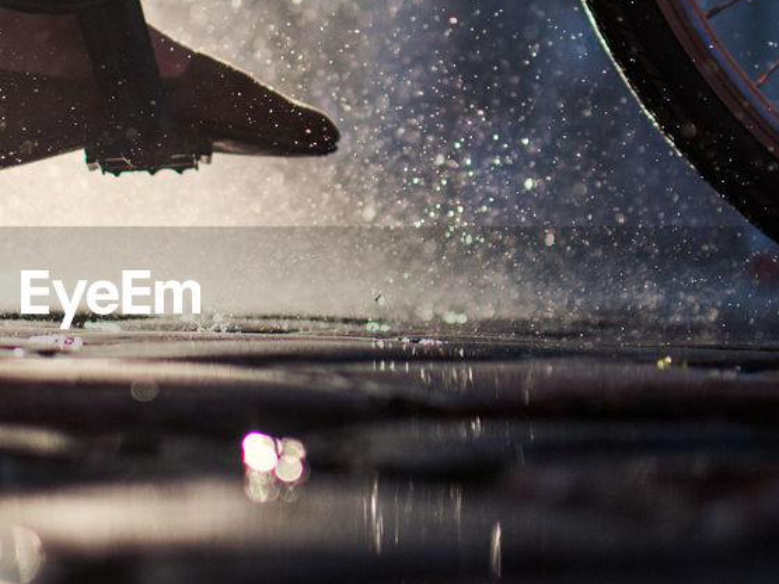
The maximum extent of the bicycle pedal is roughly 8.8 cm.
